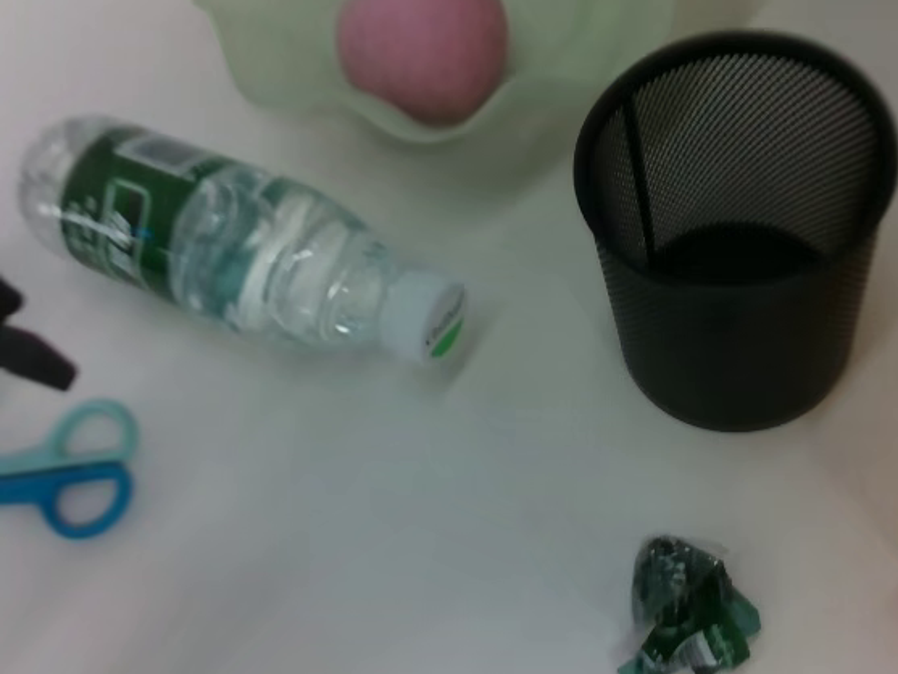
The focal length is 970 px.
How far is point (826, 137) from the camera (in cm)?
28.0
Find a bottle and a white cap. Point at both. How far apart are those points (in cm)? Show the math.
Bottle: pixel (237, 244), depth ≈ 33.8 cm
White cap: pixel (424, 310), depth ≈ 32.5 cm
Offset across the image ≈ 7.0 cm
Depth offset = 33.8 - 32.5 = 1.3 cm
Total distance = sqrt(offset across the image^2 + depth offset^2) = sqrt(7.0^2 + 1.3^2) = 7.1 cm
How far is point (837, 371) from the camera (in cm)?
32.0
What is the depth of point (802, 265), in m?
0.34
